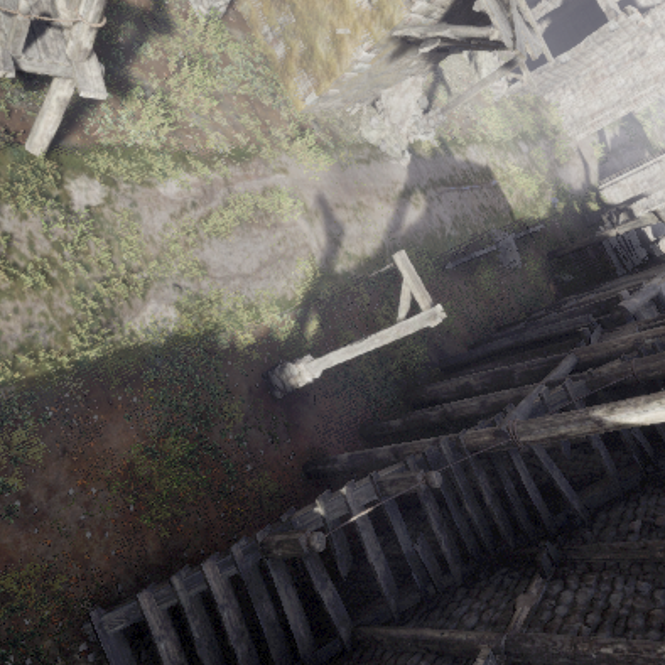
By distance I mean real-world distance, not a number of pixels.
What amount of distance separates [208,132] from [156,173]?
2.67m

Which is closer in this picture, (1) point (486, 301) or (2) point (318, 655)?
(2) point (318, 655)

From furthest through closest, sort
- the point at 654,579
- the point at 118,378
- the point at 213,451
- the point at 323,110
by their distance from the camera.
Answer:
the point at 323,110 → the point at 213,451 → the point at 118,378 → the point at 654,579

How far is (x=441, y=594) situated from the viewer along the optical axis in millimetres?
9947

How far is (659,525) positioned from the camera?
9585mm

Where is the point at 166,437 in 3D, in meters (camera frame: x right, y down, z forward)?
(-3.31, 2.06, 10.51)

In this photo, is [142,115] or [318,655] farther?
[142,115]

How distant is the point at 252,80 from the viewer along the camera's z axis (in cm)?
1678

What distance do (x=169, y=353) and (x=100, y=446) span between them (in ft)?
8.23

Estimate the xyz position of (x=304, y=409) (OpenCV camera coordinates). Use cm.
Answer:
(-77, 191, 1385)

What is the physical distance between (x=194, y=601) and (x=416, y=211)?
15684 mm

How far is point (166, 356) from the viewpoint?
11.4 metres

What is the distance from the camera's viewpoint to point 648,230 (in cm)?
3499

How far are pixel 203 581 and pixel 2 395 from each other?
4637 millimetres

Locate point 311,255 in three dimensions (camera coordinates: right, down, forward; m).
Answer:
(-0.69, -2.30, 15.81)

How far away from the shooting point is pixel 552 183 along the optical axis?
3107 centimetres

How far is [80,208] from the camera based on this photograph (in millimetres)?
10949

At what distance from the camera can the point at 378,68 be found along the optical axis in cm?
1789

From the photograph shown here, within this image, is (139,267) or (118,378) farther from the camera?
(139,267)

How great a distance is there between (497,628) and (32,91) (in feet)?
45.2

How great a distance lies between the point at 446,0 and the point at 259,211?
327 inches

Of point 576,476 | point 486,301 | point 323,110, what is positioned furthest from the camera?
point 486,301

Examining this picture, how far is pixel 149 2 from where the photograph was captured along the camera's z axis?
15356 mm
